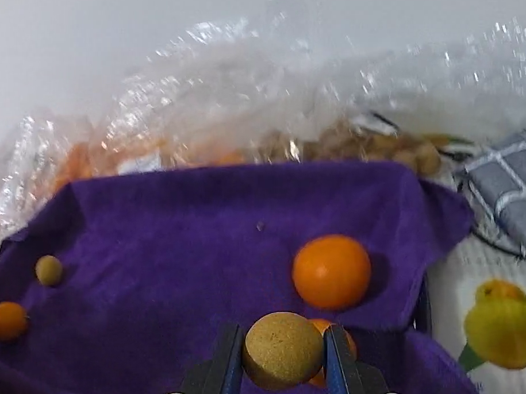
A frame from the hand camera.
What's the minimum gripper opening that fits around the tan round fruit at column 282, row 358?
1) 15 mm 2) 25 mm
2) 25 mm
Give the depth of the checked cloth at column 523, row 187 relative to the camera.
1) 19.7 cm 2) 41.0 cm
1) 19.7 cm
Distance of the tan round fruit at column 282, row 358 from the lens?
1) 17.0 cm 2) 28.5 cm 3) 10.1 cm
3) 10.1 cm
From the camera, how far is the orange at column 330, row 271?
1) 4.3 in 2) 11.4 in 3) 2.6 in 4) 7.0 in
4) 7.0 in
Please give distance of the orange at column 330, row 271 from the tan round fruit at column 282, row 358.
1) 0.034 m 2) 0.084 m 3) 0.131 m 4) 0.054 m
2) 0.084 m
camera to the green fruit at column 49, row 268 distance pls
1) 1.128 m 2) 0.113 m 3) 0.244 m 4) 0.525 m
3) 0.244 m
